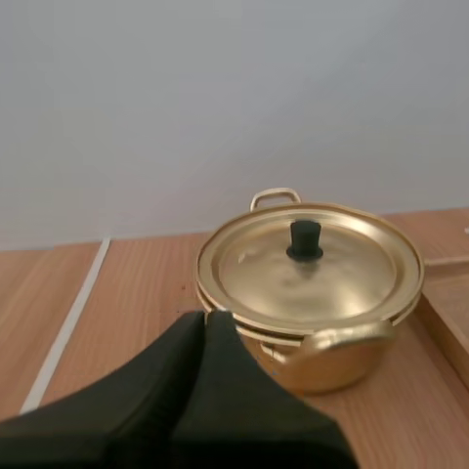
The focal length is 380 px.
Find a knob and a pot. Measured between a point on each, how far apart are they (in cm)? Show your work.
Knob: at (305, 240), depth ~ 27.3 cm
Pot: at (319, 338), depth ~ 19.9 cm
Difference in the image plane ~ 5.0 cm
Depth difference = 27.3 - 19.9 = 7.4 cm
Straight-line distance = sqrt(difference in the image plane**2 + depth difference**2) = sqrt(5.0**2 + 7.4**2) = 8.9 cm
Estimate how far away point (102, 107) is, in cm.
41.3
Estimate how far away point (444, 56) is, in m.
0.415
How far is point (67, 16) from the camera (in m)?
0.368
